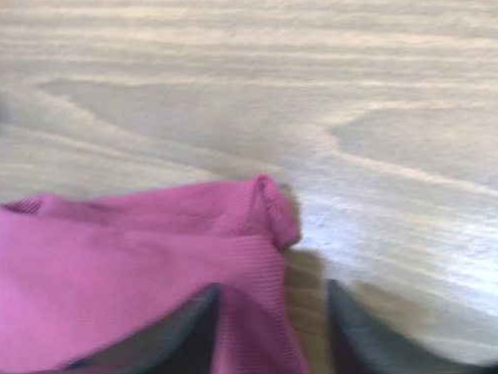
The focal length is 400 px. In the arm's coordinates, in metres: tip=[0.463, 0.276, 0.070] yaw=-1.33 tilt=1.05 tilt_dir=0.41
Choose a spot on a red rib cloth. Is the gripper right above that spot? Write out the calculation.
Red rib cloth: pixel (90, 271)
Going straight down, the gripper lands at: (281, 291)
Offset right in the picture ≈ -0.089 m
Offset up in the picture ≈ 0.010 m
Picture right, in the arm's axes = (cos(yaw), sin(yaw)) = (cos(-1.33), sin(-1.33)) = (0.238, -0.971)
Picture up, in the arm's axes = (-sin(yaw), cos(yaw)) = (0.971, 0.238)
Move = offset right · picture right + offset up · picture up = -0.089 · (0.238, -0.971) + 0.010 · (0.971, 0.238) = (-0.011, 0.089) m
Goal = tip + move = (0.463, 0.276) + (-0.011, 0.089) = (0.452, 0.365) m
Length of the move = √((-0.011)² + 0.089²) = 0.090 m
Lined up (within 0.02 m)? 0.090 ≥ 0.02, so no
